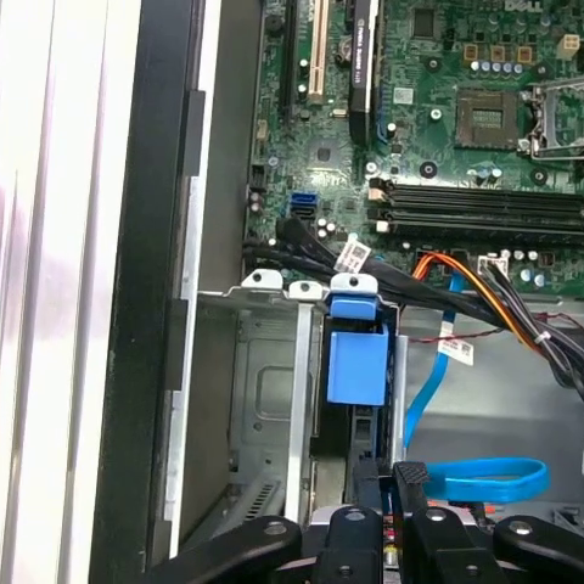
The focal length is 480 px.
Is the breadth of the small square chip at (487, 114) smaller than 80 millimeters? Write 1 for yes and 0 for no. 1
